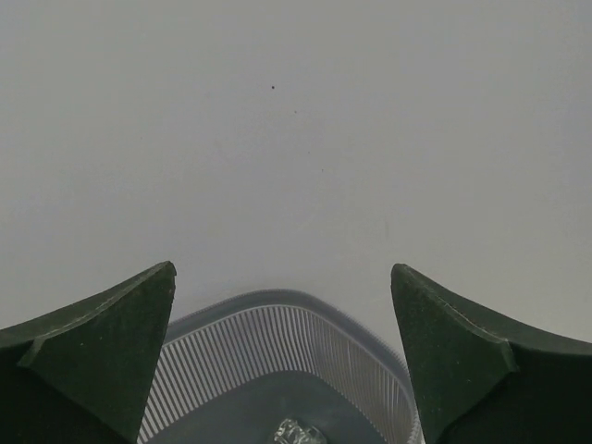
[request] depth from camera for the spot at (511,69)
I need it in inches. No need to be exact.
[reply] About 13 in from the camera.
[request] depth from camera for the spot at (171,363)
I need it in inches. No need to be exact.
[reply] About 14 in from the camera.
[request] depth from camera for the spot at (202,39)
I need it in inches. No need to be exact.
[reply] About 12 in from the camera.
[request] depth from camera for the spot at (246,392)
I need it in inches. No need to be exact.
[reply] About 15 in from the camera.
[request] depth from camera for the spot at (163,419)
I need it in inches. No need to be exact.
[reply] About 14 in from the camera.
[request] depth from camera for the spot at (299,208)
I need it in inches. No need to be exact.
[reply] About 14 in from the camera.
